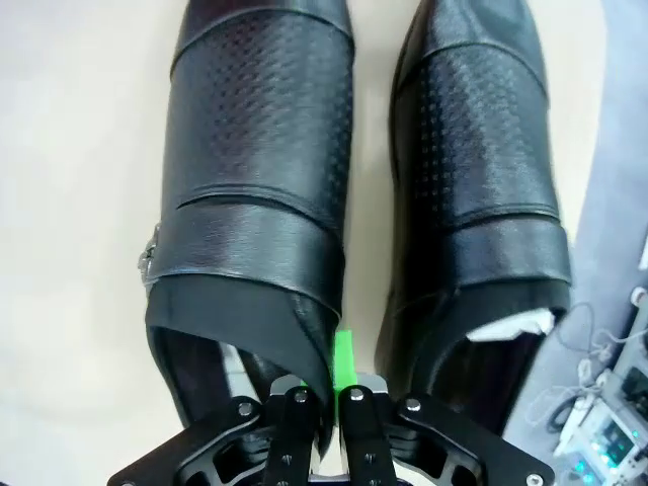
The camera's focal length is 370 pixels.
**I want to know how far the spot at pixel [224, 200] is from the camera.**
10.5 centimeters

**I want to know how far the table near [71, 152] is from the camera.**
16.9 centimeters

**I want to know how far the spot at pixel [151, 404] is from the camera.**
23.5 centimeters

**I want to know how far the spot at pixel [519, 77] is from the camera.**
13.5 centimeters

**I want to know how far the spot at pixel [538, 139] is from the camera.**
13.4 centimeters

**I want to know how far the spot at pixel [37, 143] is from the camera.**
16.4 centimeters

